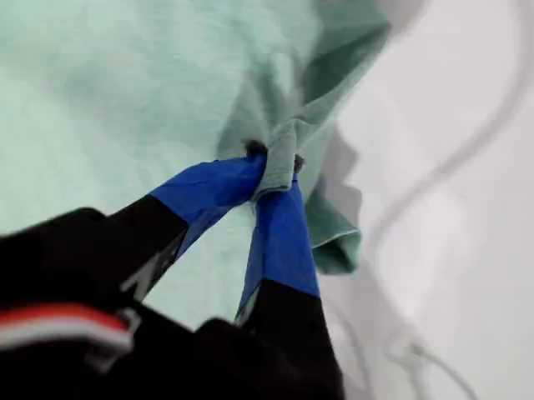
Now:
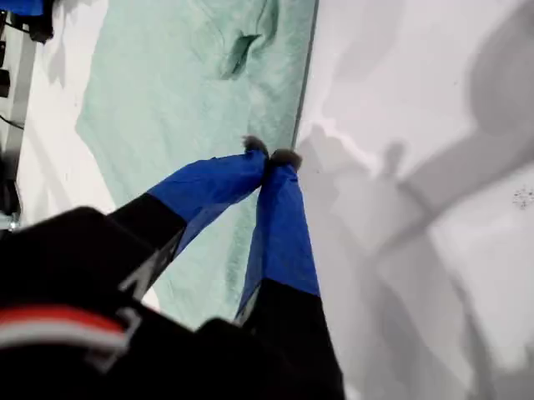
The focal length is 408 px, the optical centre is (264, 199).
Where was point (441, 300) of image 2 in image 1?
[375, 357]
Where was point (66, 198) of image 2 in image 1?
out of view
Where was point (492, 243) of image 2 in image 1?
[399, 323]
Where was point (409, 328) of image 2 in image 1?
[357, 376]
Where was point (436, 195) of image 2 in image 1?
[362, 294]
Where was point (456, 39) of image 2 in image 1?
[360, 200]
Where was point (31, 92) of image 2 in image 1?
out of view
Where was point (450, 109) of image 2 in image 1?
[363, 242]
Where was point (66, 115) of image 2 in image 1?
out of view
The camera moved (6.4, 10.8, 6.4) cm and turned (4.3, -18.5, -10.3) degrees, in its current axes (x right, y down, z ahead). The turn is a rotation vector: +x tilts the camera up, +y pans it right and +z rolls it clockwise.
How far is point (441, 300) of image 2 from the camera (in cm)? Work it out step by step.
Match in image 1: (375, 357)
Lens distortion: small
With the camera's turn undone = (375, 357) rotated by (-4.3, 18.5, 10.3) degrees = (502, 454)
Parallax in y = 454 - 300 = 154 px
Pixels from centre = 454 - 199 = 255 px
Depth = (focal length * move down - pixels from centre * move ahead) / parallax = (408 * 10.8 - 255 * 6.4) / 154 = (4406.4 - 1632) / 154 = 2774.4 / 154 = 18.0 cm
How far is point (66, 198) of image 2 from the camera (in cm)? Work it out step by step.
Match in image 1: out of view, so can't triangulate
Estimated depth: about 53.8 cm
